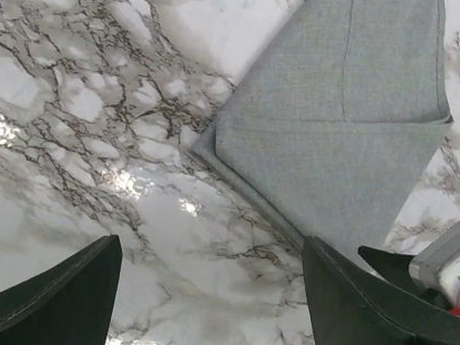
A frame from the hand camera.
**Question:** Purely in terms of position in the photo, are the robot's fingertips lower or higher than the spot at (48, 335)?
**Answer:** The robot's fingertips are higher in the photo.

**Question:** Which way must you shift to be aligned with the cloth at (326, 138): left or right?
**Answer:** That's right.

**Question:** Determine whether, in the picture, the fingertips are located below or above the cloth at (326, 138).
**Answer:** The fingertips appear below the cloth at (326, 138) in the picture.

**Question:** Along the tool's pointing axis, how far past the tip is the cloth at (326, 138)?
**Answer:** The cloth at (326, 138) is 8.4in ahead.

